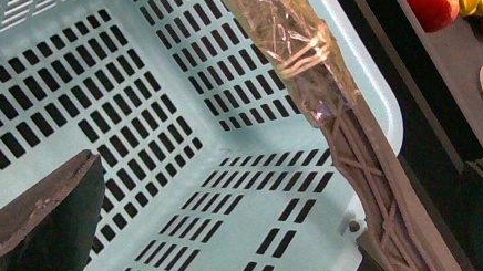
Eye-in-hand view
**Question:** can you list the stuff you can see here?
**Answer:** there's a slotted plastic basket, a long brown ribbed piece with clear tape around it, a dark shape at the left edge, and something red and yellow in the top right corner.

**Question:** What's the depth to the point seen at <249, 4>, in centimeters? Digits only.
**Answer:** 10.7

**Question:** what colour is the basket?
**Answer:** it's a pale blue-green.

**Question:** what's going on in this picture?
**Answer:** it's a close-up view into an empty plastic basket full of slots, with a long brown piece partly wrapped in shiny clear tape reaching across its rim.

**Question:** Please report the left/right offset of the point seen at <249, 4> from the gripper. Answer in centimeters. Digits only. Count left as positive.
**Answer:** 0.7

